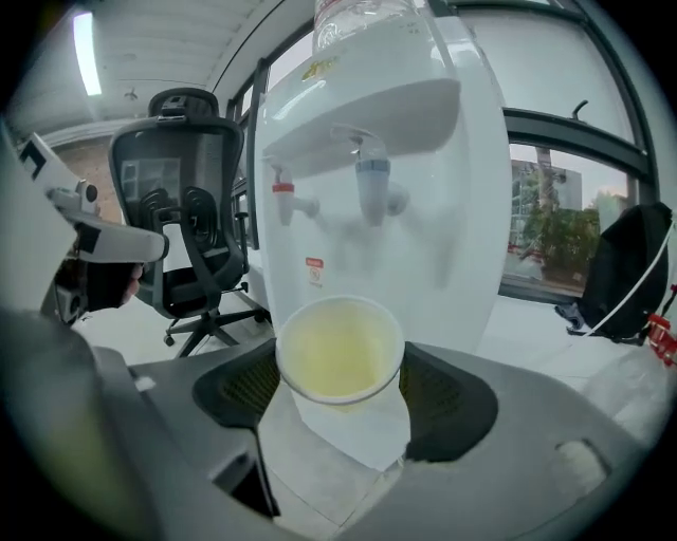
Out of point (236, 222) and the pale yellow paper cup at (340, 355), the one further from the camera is point (236, 222).
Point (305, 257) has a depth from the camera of 0.225 metres.
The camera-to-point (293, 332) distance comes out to 0.093 metres.
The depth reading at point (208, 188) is 0.435 metres.
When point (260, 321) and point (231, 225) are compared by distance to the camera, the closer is point (231, 225).
